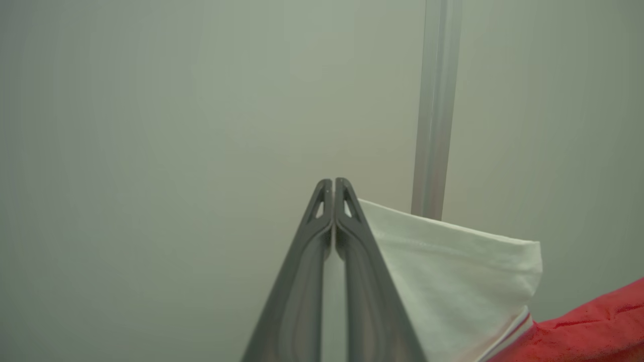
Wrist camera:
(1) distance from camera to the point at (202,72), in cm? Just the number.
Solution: 40
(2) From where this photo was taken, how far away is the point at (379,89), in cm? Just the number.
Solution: 45
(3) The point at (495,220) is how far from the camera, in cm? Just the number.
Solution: 54
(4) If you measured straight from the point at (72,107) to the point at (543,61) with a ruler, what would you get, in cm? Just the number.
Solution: 87
